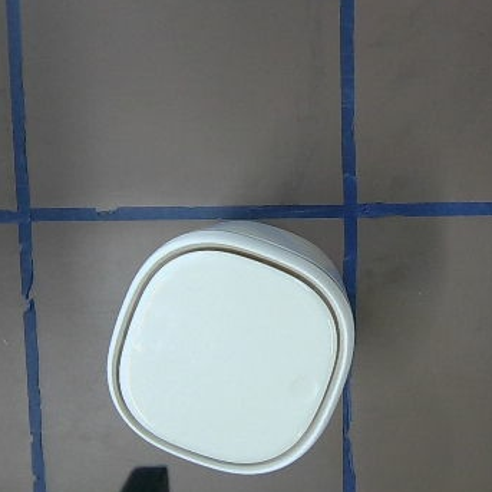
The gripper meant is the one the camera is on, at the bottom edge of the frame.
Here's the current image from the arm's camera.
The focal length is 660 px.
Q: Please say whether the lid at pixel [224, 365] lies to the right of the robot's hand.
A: no
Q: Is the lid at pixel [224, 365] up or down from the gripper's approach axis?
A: down
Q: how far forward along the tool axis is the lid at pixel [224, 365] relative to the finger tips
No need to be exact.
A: ~0.20 meters
